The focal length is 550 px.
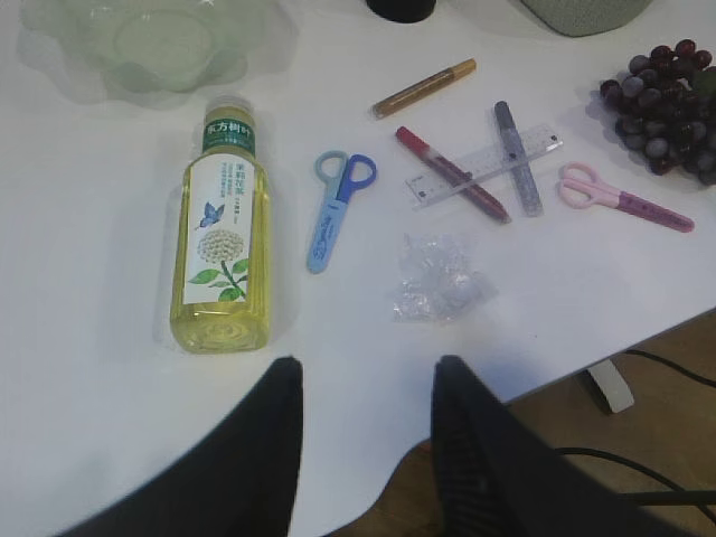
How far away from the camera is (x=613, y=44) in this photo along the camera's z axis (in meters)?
0.62

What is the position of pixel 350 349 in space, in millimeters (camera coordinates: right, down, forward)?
(-6, 71, 397)

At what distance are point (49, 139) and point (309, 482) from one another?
0.35 meters

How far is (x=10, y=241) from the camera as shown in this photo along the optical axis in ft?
1.34

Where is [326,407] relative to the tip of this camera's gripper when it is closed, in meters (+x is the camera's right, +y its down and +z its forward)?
(-0.024, 0.075, 0.254)

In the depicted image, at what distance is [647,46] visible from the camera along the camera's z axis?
2.072ft

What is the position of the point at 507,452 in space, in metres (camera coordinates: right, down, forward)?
(0.022, 0.029, 0.081)

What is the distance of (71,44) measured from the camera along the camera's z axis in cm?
48.1

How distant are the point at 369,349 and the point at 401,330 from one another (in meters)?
0.03

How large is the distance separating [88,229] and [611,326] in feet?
1.34

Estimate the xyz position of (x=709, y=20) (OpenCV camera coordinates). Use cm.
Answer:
(42.9, -28.2, 67.7)

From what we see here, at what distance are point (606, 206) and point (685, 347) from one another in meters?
1.00

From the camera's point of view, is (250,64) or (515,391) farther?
(250,64)

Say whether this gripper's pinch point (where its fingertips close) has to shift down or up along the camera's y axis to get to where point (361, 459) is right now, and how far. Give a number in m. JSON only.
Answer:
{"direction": "down", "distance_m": 0.104}

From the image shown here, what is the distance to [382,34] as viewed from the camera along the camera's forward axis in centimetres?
58.7

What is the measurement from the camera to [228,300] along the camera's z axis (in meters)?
0.34

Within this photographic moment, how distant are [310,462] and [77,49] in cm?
40.0

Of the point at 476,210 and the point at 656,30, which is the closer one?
the point at 476,210

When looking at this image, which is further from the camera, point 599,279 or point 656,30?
point 656,30

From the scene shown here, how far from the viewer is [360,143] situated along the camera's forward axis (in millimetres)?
501

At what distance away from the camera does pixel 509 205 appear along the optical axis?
0.48 m

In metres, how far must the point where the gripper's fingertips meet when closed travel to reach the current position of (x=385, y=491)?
0.27

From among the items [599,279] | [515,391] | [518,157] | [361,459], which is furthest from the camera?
[518,157]

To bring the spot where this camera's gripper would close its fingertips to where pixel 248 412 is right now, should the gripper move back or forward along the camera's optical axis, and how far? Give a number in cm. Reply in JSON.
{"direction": "back", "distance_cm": 2.8}

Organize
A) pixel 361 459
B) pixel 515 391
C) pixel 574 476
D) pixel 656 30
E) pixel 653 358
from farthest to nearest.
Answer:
pixel 653 358, pixel 656 30, pixel 515 391, pixel 361 459, pixel 574 476

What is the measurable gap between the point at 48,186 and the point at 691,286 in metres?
0.53

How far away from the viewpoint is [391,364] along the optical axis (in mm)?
395
